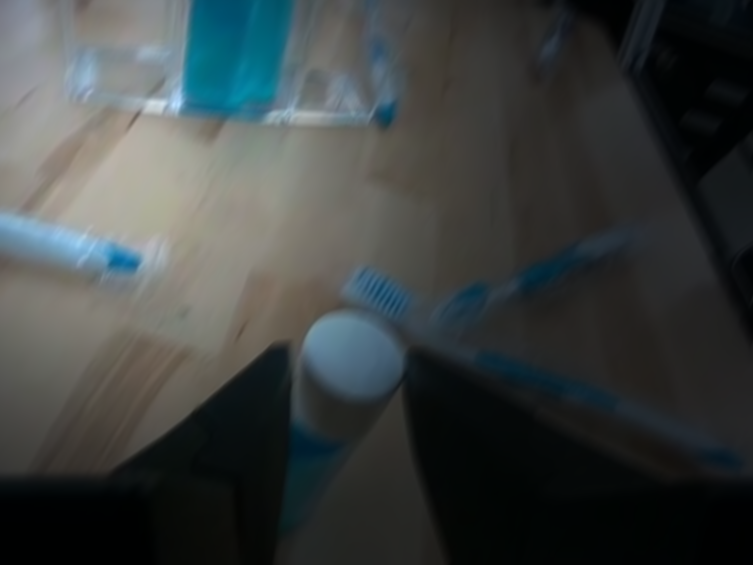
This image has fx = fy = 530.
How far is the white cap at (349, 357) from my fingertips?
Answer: 0.3 cm
